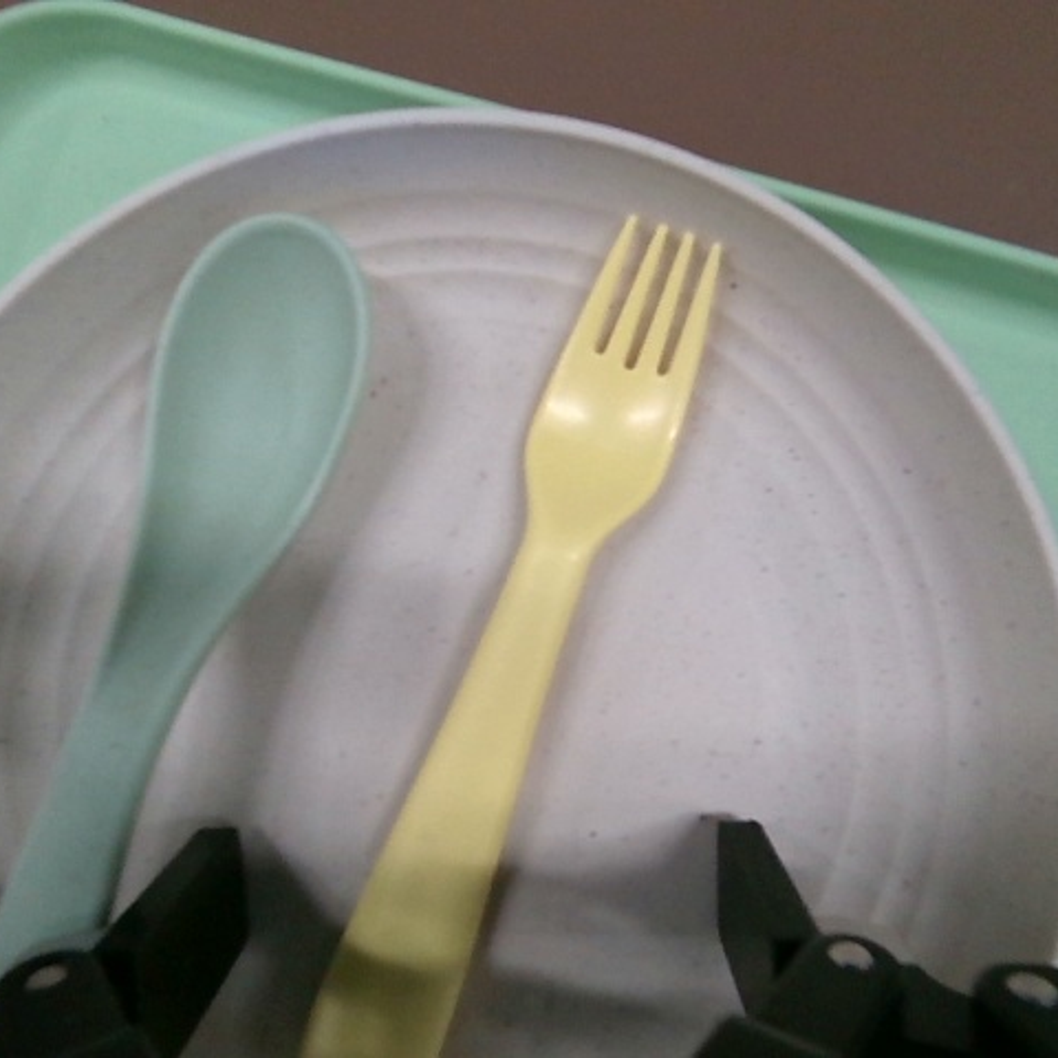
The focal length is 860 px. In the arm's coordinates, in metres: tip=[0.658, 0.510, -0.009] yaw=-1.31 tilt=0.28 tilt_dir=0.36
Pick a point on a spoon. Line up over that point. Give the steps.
Spoon: pixel (261, 353)
Where the gripper would land: (482, 843)
Error right in the picture ≈ -0.035 m
Error up in the picture ≈ 0.087 m
Picture right, in the arm's axes = (cos(yaw), sin(yaw)) = (cos(-1.31), sin(-1.31)) = (0.258, -0.966)
Picture up, in the arm's axes = (-sin(yaw), cos(yaw)) = (0.966, 0.258)
Move = error right × picture right + error up × picture up = -0.035 × (0.258, -0.966) + 0.087 × (0.966, 0.258) = (0.075, 0.056) m
New position = tip + move = (0.658, 0.510) + (0.075, 0.056) = (0.733, 0.566) m
Length of the move = √(0.075² + 0.056²) = 0.094 m
Lined up before moving (within 0.02 m)? 0.094 ≥ 0.02, so no
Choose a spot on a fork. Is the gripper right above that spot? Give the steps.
Fork: pixel (605, 430)
Where the gripper would land: (482, 843)
Error right in the picture ≈ 0.024 m
Error up in the picture ≈ 0.074 m
Picture right, in the arm's axes = (cos(yaw), sin(yaw)) = (cos(-1.31), sin(-1.31)) = (0.258, -0.966)
Picture up, in the arm's axes = (-sin(yaw), cos(yaw)) = (0.966, 0.258)
Move = error right × picture right + error up × picture up = 0.024 × (0.258, -0.966) + 0.074 × (0.966, 0.258) = (0.078, -0.004) m
New position = tip + move = (0.658, 0.510) + (0.078, -0.004) = (0.736, 0.506) m
Length of the move = √(0.078² + (-0.004)²) = 0.078 m
Lined up (within 0.02 m)? 0.078 ≥ 0.02, so no
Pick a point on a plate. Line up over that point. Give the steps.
Plate: pixel (825, 649)
Where the gripper would land: (482, 843)
Error right in the picture ≈ 0.061 m
Error up in the picture ≈ 0.036 m
Picture right, in the arm's axes = (cos(yaw), sin(yaw)) = (cos(-1.31), sin(-1.31)) = (0.258, -0.966)
Picture up, in the arm's axes = (-sin(yaw), cos(yaw)) = (0.966, 0.258)
Move = error right × picture right + error up × picture up = 0.061 × (0.258, -0.966) + 0.036 × (0.966, 0.258) = (0.051, -0.050) m
New position = tip + move = (0.658, 0.510) + (0.051, -0.050) = (0.709, 0.460) m
Length of the move = √(0.051² + (-0.050)²) = 0.071 m
Lined up before moving (within 0.02 m)? 0.071 ≥ 0.02, so no
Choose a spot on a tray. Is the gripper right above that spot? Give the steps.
Tray: pixel (56, 109)
Where the gripper would land: (482, 843)
Error right in the picture ≈ -0.086 m
Error up in the picture ≈ 0.147 m
Picture right, in the arm's axes = (cos(yaw), sin(yaw)) = (cos(-1.31), sin(-1.31)) = (0.258, -0.966)
Picture up, in the arm's axes = (-sin(yaw), cos(yaw)) = (0.966, 0.258)
Move = error right × picture right + error up × picture up = -0.086 × (0.258, -0.966) + 0.147 × (0.966, 0.258) = (0.120, 0.121) m
New position = tip + move = (0.658, 0.510) + (0.120, 0.121) = (0.778, 0.631) m
Length of the move = √(0.120² + 0.121²) = 0.170 m
Lined up (within 0.02 m)? 0.170 ≥ 0.02, so no
